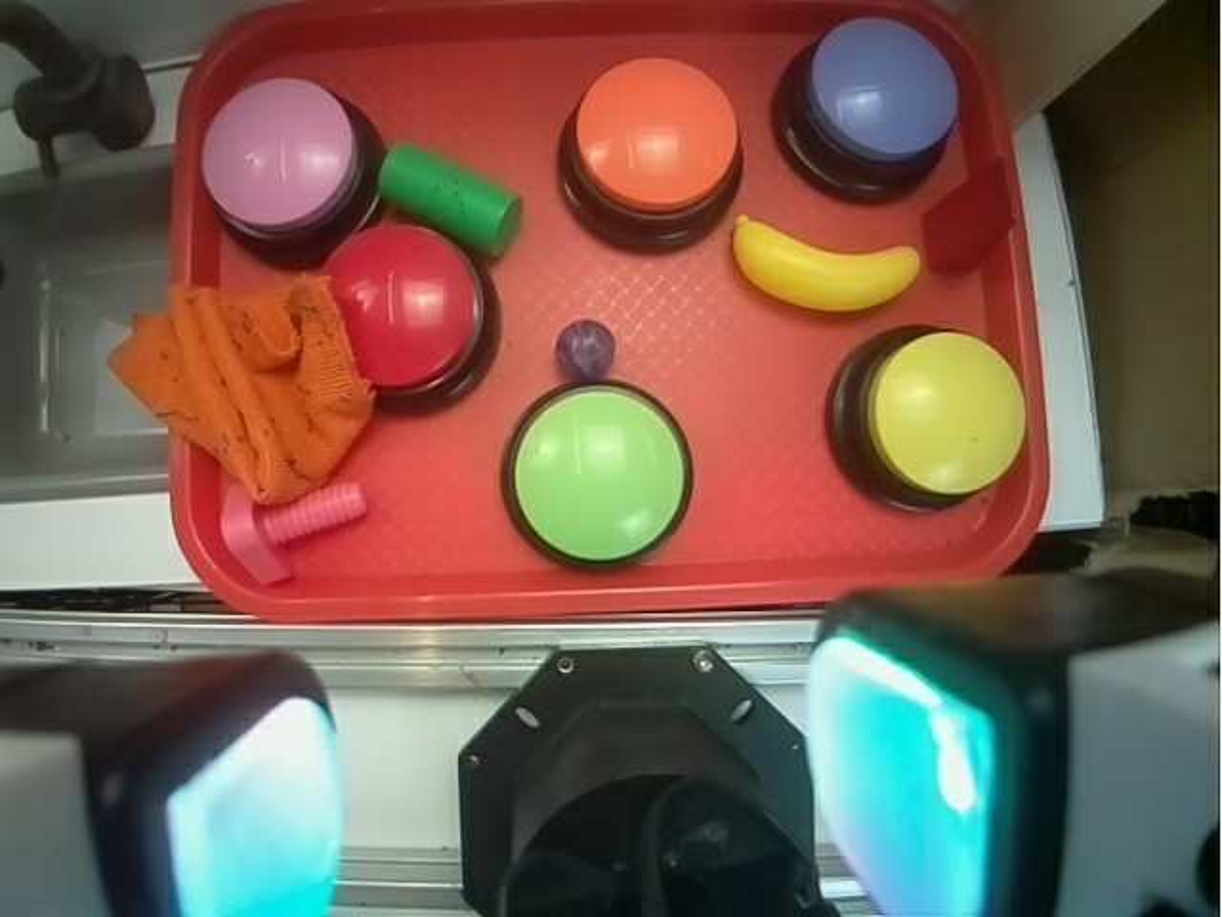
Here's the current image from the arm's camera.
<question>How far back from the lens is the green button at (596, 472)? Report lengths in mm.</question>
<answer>About 266 mm.</answer>
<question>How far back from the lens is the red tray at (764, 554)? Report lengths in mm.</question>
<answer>About 296 mm.</answer>
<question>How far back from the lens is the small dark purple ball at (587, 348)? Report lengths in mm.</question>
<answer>About 275 mm.</answer>
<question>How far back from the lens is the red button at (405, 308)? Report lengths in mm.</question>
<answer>About 264 mm.</answer>
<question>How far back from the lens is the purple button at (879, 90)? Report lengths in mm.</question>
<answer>About 274 mm.</answer>
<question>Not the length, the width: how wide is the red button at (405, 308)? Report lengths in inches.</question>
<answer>About 2 in.</answer>
